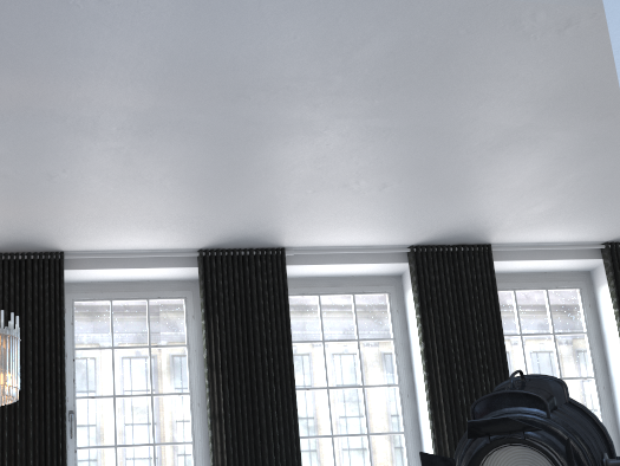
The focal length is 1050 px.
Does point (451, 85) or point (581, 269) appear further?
point (581, 269)

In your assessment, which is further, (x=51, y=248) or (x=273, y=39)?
(x=51, y=248)

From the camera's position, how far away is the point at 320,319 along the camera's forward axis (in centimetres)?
778

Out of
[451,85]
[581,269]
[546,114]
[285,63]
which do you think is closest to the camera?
[285,63]

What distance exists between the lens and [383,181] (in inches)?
248

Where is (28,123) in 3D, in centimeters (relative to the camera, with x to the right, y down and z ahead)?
(-137, -53, 500)

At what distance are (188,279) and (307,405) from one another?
4.11 feet

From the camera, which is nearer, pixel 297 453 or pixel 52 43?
pixel 52 43

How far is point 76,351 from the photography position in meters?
7.32

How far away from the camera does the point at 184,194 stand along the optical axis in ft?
20.3

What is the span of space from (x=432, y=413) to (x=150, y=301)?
2149 mm

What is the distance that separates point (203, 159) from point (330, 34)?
1.45 metres

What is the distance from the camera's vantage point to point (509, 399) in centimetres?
218

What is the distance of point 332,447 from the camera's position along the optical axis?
7.51m

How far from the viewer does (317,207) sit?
6643mm

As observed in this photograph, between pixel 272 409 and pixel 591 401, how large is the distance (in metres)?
2.57

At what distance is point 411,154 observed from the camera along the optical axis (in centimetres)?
590

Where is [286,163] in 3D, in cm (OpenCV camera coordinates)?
(-13, -39, 586)

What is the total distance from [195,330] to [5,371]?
8.79 ft

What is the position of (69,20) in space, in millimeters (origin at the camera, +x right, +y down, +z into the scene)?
(-960, -847, 4106)

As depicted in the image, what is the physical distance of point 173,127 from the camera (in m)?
5.22

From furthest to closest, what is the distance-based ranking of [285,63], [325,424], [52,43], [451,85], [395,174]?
[325,424] > [395,174] > [451,85] > [285,63] > [52,43]

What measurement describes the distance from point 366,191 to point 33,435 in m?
2.67
